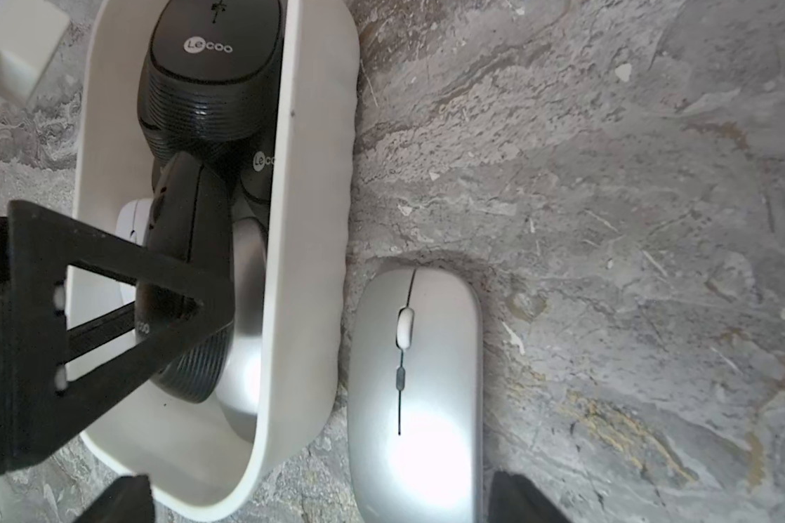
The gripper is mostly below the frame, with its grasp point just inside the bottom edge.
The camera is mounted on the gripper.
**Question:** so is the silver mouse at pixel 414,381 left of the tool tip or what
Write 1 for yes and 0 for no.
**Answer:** 0

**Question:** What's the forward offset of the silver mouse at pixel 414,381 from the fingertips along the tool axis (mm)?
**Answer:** 78 millimeters

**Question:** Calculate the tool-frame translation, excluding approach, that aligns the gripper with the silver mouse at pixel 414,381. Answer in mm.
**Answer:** right 34 millimeters / down 44 millimeters

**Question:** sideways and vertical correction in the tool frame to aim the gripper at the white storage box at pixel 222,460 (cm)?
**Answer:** left 5.1 centimeters / down 11.0 centimeters

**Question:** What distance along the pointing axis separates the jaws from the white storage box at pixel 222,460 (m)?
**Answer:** 0.098 meters

